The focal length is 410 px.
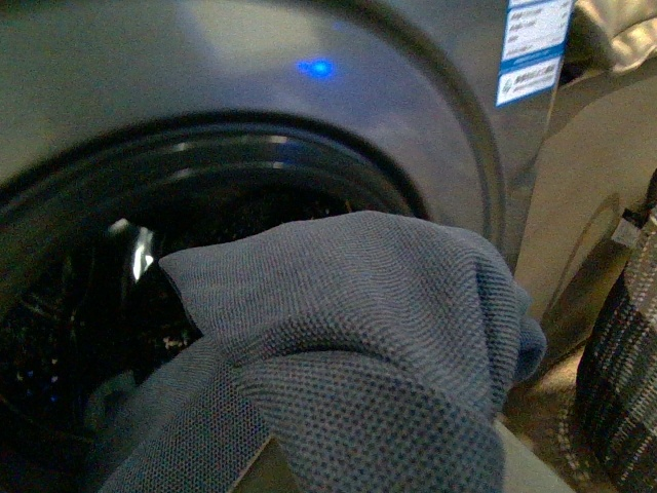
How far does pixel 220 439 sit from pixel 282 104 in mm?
172

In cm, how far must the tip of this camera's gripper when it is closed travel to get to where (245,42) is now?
15.4

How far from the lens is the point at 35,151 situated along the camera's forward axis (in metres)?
0.17

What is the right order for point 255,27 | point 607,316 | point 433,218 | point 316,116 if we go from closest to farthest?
point 255,27
point 316,116
point 433,218
point 607,316

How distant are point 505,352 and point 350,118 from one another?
0.640 feet

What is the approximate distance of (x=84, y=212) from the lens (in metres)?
0.20

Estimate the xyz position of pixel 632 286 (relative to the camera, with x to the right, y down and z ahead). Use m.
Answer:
(0.400, 0.044, 0.533)

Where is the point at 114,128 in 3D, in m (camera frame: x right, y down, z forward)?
(-0.097, -0.056, 0.185)

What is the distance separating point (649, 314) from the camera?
0.50 m

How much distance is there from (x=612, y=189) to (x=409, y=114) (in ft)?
1.20

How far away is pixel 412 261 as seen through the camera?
0.259ft

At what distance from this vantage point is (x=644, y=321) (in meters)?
0.51

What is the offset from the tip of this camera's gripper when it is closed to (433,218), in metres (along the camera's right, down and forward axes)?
(0.072, -0.045, 0.220)

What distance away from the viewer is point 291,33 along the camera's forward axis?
197 millimetres

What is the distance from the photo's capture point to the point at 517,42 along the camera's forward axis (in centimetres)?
26.2

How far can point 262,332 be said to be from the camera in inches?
2.71

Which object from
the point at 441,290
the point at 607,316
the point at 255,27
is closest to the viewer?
the point at 441,290

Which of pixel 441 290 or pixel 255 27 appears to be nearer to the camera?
pixel 441 290

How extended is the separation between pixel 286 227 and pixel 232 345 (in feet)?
0.12

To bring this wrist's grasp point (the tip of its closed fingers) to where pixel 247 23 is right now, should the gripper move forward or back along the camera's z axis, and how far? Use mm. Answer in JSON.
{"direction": "forward", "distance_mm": 84}

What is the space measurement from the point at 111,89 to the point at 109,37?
21 mm

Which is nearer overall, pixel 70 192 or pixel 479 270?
pixel 479 270

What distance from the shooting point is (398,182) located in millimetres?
287

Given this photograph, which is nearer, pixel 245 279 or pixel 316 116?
pixel 245 279

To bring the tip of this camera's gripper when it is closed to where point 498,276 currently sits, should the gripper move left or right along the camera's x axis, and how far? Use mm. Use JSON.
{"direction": "right", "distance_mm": 21}

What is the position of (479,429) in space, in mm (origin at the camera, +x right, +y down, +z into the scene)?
(22, 26, 59)

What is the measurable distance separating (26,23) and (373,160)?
0.604 feet
